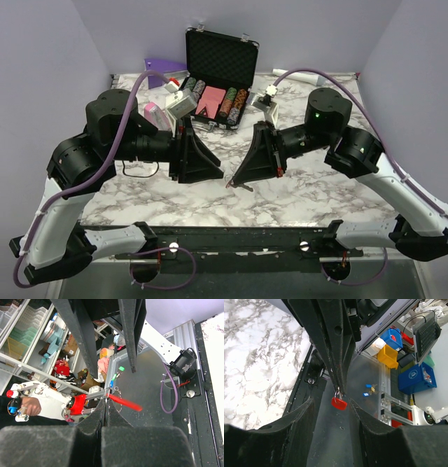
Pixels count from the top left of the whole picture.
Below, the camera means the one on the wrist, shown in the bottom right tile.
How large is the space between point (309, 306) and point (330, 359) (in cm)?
5.8

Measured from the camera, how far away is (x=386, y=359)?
0.98 meters

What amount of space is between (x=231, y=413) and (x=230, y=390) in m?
0.08

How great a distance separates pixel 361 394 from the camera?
0.80 meters

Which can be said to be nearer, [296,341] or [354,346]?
[354,346]

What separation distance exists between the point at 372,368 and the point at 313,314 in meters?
0.85

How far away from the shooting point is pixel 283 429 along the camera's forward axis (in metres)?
0.07

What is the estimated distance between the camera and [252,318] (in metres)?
0.64

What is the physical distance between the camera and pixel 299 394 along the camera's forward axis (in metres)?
0.62

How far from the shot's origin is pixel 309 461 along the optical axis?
53.3 centimetres

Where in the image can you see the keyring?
[339,402]

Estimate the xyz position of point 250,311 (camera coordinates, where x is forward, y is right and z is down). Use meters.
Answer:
(0.653, -0.417, -0.355)

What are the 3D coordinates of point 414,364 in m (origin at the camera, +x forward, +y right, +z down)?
(2.359, 1.347, -0.354)

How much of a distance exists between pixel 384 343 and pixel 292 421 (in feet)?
3.38

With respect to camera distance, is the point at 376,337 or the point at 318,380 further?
the point at 376,337

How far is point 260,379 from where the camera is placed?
1.843 feet

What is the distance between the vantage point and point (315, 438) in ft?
1.90

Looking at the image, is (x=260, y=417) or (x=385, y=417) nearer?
(x=260, y=417)
